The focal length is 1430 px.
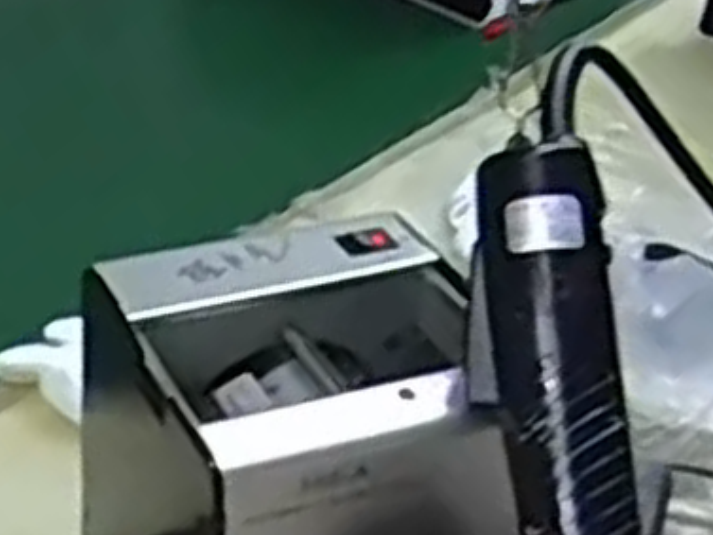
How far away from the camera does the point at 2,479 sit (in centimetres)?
58.9

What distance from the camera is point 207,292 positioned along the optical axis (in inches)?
19.48

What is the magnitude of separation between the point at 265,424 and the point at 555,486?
8.7 centimetres

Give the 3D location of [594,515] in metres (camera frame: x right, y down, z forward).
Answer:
(0.066, 0.070, 0.417)

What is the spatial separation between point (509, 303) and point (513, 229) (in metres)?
0.022

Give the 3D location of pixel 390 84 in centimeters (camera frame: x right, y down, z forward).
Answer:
(2.9, -16.8, 132.0)

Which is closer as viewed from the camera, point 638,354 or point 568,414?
point 568,414

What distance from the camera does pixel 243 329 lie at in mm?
501

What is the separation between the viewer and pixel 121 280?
483mm

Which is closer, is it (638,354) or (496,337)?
(496,337)

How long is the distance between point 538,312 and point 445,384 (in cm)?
4.3

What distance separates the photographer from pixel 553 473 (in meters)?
0.428

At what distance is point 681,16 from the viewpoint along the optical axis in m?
1.093

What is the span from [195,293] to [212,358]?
0.99 inches

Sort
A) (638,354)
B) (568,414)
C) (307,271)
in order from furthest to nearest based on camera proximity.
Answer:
(638,354)
(307,271)
(568,414)

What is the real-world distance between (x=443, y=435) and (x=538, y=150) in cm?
9.3

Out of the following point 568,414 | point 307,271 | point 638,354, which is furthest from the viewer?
point 638,354

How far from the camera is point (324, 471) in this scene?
0.428 meters

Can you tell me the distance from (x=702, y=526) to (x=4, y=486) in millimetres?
284

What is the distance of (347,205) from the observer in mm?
861

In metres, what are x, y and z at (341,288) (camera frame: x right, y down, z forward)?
(-0.006, 0.007, 0.511)

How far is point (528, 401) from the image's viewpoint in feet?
1.420
